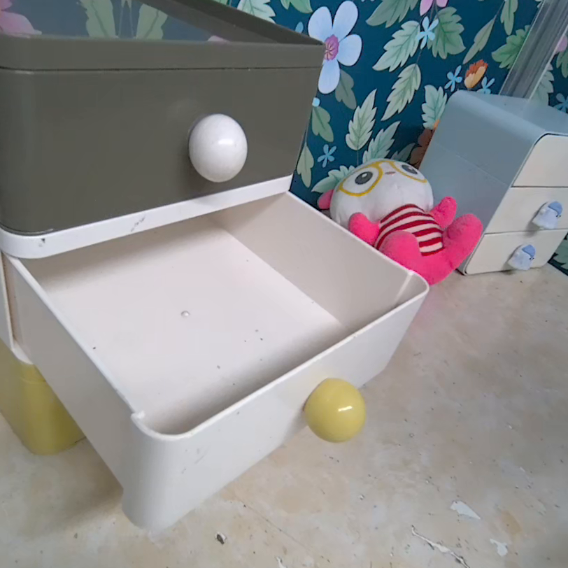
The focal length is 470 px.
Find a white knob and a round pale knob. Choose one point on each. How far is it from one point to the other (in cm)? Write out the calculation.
White knob: pixel (219, 148), depth ≈ 22.6 cm
Round pale knob: pixel (336, 408), depth ≈ 22.2 cm
Offset across the image ≈ 12.9 cm
Depth offset = 22.6 - 22.2 = 0.4 cm
Straight-line distance = √(offset across the image² + depth offset²) = √(12.9² + 0.4²) = 12.9 cm
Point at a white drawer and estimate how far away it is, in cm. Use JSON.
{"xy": [513, 218], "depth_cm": 55.7}
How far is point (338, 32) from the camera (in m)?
0.55
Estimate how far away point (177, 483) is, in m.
0.18
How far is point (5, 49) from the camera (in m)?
0.16
